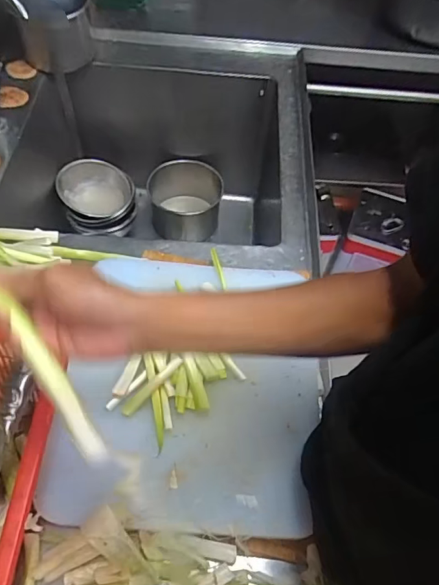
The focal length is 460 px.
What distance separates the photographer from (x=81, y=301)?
0.340 metres

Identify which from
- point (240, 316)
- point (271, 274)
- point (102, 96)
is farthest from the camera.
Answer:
point (102, 96)

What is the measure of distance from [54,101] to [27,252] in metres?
0.555

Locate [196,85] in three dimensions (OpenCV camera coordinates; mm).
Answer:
(-52, -471, 1122)

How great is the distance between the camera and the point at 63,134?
119.3 cm

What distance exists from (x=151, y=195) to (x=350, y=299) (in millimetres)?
997

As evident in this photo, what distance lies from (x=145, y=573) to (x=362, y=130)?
171.2 centimetres

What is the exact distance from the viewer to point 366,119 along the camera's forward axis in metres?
1.774

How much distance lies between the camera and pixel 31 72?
105.6 cm

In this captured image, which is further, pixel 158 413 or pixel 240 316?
pixel 158 413

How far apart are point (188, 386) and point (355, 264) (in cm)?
107.9

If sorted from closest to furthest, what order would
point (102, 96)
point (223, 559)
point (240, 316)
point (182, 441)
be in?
point (240, 316), point (223, 559), point (182, 441), point (102, 96)

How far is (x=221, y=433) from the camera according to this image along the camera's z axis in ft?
1.867

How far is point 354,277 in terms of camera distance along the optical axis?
432 mm

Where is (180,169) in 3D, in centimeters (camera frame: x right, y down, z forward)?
(-10.2, -31.9, 126.1)

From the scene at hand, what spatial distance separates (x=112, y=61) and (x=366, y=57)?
2.012 ft

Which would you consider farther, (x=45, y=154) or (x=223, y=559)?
(x=45, y=154)

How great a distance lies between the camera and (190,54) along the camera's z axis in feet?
3.777

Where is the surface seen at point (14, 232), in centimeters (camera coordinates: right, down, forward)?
(-32.6, -9.2, 75.4)

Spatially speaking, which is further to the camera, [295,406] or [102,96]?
[102,96]

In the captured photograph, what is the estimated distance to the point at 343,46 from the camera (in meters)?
1.157

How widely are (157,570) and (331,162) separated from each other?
4.865 feet

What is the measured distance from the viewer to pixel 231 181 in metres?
1.334
